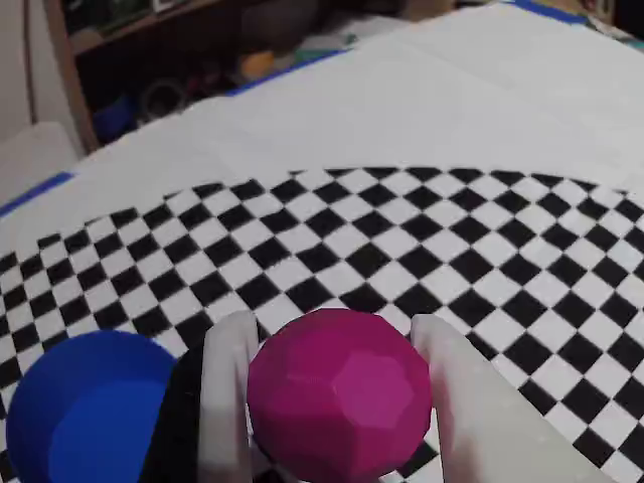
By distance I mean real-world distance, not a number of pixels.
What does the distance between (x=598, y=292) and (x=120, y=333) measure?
0.827ft

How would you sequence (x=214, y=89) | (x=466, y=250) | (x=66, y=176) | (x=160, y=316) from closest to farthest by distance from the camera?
(x=160, y=316), (x=466, y=250), (x=66, y=176), (x=214, y=89)

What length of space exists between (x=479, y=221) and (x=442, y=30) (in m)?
0.32

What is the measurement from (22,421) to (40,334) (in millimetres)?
89

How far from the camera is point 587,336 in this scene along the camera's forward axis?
10.38 inches

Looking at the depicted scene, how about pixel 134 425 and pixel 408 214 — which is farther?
pixel 408 214

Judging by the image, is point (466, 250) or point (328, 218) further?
point (328, 218)

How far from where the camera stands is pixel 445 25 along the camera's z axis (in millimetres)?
574

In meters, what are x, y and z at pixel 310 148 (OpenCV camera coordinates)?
(-0.037, -0.065, 0.398)

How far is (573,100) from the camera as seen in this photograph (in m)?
0.45

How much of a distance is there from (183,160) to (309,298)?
17.5 centimetres

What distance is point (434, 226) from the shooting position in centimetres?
33.0

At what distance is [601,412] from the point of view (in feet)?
0.75

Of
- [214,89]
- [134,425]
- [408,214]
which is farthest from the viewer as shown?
[214,89]

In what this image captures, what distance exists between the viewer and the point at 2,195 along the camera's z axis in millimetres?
723

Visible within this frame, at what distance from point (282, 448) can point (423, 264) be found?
22.3 cm

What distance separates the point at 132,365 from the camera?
0.812 ft

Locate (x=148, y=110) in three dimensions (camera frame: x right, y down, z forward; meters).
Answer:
(-0.435, -0.259, 1.023)

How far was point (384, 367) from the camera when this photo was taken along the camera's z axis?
0.305 feet

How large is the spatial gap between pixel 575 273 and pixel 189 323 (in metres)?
0.22

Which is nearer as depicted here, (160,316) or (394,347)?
(394,347)

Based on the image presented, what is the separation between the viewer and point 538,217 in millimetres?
333

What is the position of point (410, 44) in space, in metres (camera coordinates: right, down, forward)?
(0.049, -0.197, 0.534)
